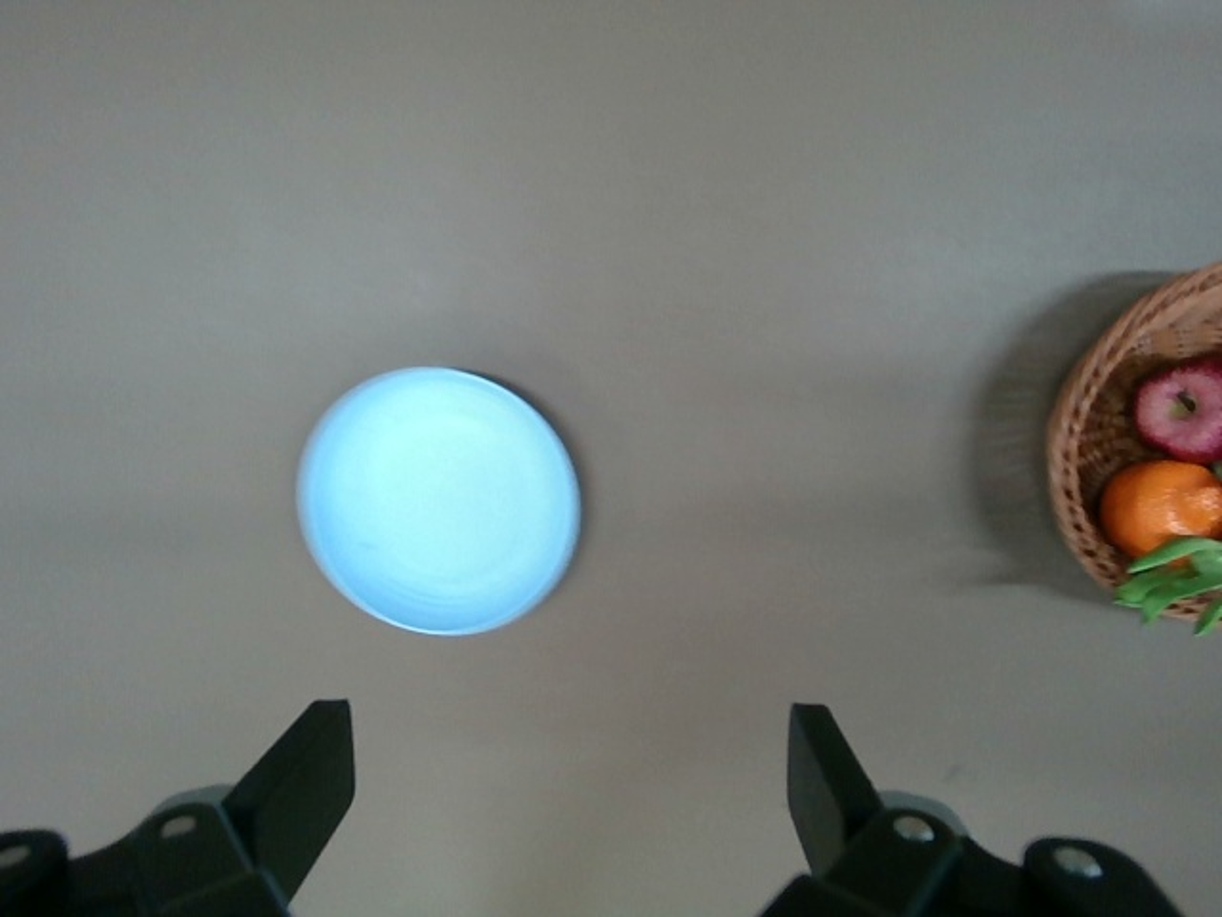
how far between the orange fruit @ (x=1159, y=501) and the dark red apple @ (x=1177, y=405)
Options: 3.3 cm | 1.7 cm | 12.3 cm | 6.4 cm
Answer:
6.4 cm
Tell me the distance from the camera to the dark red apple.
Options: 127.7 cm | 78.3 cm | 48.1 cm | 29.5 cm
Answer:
48.1 cm
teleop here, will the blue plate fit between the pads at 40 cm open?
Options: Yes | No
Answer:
Yes
